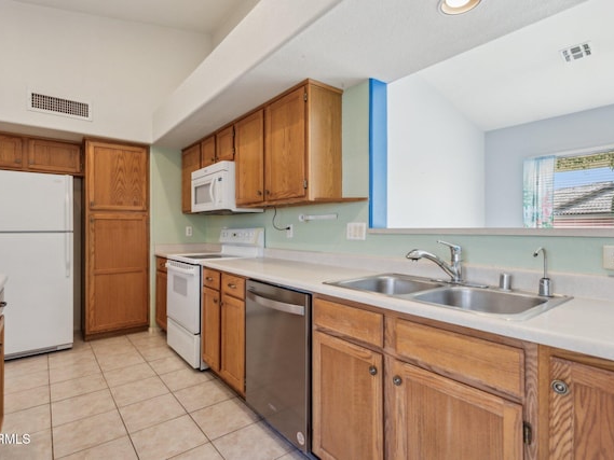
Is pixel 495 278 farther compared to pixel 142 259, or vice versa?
pixel 142 259

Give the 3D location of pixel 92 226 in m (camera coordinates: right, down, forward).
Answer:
(-2.14, -0.03, 3.25)

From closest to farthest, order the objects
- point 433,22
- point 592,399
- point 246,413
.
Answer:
point 592,399 < point 433,22 < point 246,413

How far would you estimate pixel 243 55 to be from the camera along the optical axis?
201 centimetres

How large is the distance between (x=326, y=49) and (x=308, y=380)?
1.66 meters

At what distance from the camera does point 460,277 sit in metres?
1.60

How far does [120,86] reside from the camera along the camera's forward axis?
331 cm

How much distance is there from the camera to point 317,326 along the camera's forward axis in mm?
1518

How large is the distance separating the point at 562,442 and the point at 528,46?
3090 mm

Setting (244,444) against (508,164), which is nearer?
(244,444)

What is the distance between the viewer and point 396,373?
1.21 m

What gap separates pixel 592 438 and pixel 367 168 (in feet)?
5.27

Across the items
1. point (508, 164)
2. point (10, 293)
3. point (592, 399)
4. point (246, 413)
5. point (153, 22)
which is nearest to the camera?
point (592, 399)

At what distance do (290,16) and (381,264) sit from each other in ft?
4.61

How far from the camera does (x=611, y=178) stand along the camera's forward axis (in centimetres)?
360

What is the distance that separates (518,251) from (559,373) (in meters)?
0.72

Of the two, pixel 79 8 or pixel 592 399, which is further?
pixel 79 8

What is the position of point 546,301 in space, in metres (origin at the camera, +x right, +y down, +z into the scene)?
(0.87, 0.26, 1.24)

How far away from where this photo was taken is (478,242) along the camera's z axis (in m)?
1.60

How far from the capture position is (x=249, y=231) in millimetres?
3134

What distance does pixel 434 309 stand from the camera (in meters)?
1.08

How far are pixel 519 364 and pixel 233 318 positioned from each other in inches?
64.1

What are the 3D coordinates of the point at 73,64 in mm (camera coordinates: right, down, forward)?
(-2227, -1586, 3102)
